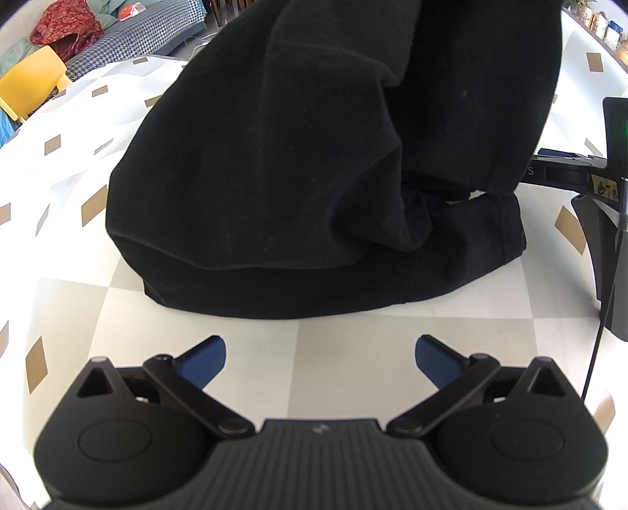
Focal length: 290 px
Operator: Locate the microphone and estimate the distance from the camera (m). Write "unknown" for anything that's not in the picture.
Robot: unknown
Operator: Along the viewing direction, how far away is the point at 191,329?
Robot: Roughly 0.209 m.
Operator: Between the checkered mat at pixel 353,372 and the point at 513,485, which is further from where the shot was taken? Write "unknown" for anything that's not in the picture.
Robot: The checkered mat at pixel 353,372.
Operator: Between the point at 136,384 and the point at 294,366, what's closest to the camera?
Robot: The point at 136,384.
